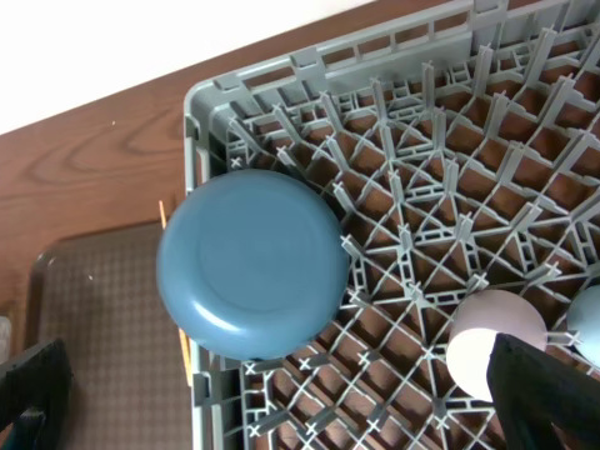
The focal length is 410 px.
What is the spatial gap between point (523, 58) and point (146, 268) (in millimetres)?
515

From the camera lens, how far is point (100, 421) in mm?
503

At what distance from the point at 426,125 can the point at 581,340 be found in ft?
0.849

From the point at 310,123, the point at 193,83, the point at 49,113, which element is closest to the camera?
the point at 310,123

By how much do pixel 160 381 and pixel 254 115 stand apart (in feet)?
1.172

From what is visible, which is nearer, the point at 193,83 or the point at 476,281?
the point at 476,281

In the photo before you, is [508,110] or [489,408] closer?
[489,408]

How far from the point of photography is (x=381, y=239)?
450mm

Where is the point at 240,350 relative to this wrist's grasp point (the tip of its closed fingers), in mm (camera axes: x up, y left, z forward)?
(-82, 51, 279)

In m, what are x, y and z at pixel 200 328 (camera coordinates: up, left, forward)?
(-0.095, 0.092, 0.370)

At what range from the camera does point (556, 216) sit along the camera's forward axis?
0.402 metres

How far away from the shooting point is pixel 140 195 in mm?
578

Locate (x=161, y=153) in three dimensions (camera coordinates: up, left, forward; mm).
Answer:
(106, 204, 588)

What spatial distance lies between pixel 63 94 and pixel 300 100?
0.410 metres

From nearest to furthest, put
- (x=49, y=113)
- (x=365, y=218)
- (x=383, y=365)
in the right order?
(x=383, y=365), (x=365, y=218), (x=49, y=113)

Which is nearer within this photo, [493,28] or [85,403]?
[493,28]

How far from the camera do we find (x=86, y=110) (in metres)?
0.659

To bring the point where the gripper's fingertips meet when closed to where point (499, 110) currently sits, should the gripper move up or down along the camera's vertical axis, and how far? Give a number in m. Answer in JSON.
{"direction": "up", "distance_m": 0.140}

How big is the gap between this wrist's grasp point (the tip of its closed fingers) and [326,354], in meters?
0.358

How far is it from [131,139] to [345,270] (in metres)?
0.406

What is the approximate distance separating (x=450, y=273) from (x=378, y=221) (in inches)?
3.72

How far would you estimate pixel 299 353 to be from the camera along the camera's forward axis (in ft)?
1.472

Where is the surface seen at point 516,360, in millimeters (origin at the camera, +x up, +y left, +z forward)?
(-28, -44, 84)

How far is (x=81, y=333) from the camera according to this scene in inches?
21.44

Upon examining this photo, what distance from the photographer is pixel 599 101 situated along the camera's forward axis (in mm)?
402

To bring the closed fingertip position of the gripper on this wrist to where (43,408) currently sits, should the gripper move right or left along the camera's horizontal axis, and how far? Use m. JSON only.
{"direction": "left", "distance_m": 0.047}

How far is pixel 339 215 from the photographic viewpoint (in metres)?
0.475
